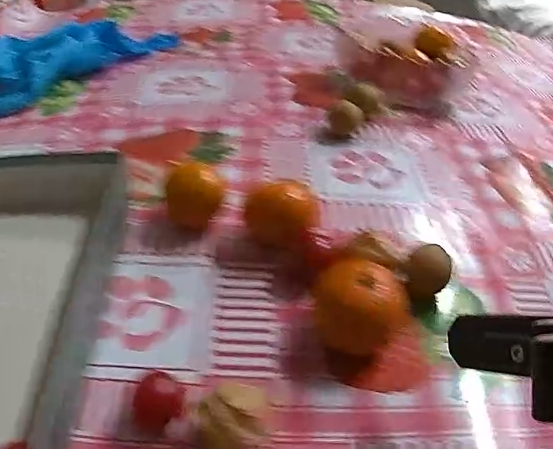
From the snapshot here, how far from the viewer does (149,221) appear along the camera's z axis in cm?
26.0

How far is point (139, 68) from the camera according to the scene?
0.432 metres

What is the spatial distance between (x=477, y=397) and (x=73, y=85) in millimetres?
393

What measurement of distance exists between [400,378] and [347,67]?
0.908ft

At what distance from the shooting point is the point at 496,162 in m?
0.341

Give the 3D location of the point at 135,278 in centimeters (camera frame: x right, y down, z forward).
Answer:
(-6.7, 2.5, 22.8)

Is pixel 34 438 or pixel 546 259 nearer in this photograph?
pixel 34 438

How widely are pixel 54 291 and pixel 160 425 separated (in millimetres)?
90

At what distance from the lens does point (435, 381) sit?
19.5cm

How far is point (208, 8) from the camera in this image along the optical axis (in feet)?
1.943

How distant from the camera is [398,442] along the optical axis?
6.77 inches

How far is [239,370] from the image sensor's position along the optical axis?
19.2 centimetres

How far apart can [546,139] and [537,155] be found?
0.043 m

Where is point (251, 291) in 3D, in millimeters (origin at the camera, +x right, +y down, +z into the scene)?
(-12, 31, 226)

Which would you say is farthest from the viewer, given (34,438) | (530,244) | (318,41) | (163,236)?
(318,41)

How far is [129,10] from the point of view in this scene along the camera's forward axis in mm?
593

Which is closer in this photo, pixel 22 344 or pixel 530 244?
pixel 22 344

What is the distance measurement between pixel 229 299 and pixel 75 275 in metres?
0.075

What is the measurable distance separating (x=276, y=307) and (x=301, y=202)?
0.169ft

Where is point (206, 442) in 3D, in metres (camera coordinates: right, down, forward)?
(-0.023, 0.074, 0.155)

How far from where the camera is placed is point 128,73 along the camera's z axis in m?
0.423

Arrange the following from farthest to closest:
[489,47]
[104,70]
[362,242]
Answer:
[489,47]
[104,70]
[362,242]
